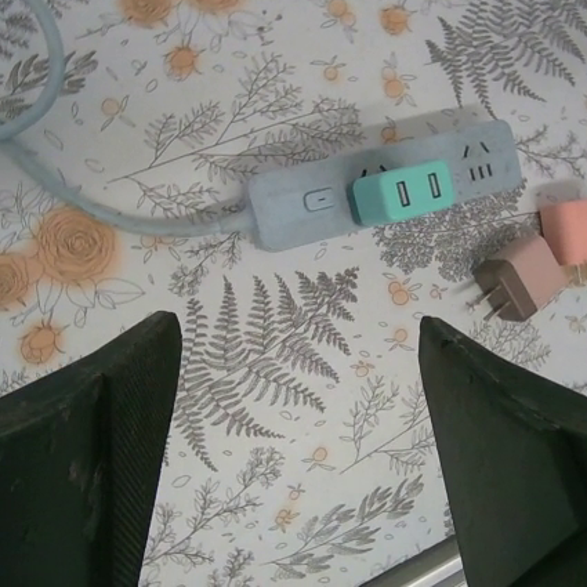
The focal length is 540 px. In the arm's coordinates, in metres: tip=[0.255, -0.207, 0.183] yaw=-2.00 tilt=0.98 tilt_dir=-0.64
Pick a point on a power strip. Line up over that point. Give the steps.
Power strip: pixel (303, 203)
Spot straight below the gripper: (214, 310)
Offset right in the image ≈ 0.045 m
Offset up in the image ≈ 0.059 m
Image right, in the arm's axes = (cos(yaw), sin(yaw)) = (cos(-2.00), sin(-2.00)) = (-0.416, -0.909)
Image up, in the arm's axes = (-sin(yaw), cos(yaw)) = (0.909, -0.416)
Move = offset right × image right + offset up × image up = 0.045 × (-0.416, -0.909) + 0.059 × (0.909, -0.416) = (0.035, -0.065) m
Target = tip + move = (0.255, -0.207) + (0.035, -0.065) = (0.290, -0.272) m
Distance to move = √(0.035² + (-0.065)²) = 0.074 m
Lined up before moving (within 0.02 m)? 0.074 ≥ 0.02, so no
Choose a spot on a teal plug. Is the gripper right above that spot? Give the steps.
Teal plug: pixel (401, 194)
Spot straight below the gripper: (214, 310)
Offset right in the image ≈ 0.081 m
Offset up in the image ≈ 0.058 m
Image right, in the arm's axes = (cos(yaw), sin(yaw)) = (cos(-2.00), sin(-2.00)) = (-0.416, -0.909)
Image up, in the arm's axes = (-sin(yaw), cos(yaw)) = (0.909, -0.416)
Move = offset right × image right + offset up × image up = 0.081 × (-0.416, -0.909) + 0.058 × (0.909, -0.416) = (0.019, -0.098) m
Target = tip + move = (0.255, -0.207) + (0.019, -0.098) = (0.274, -0.305) m
Distance to move = √(0.019² + (-0.098)²) = 0.100 m
Lined up (within 0.02 m)? 0.100 ≥ 0.02, so no
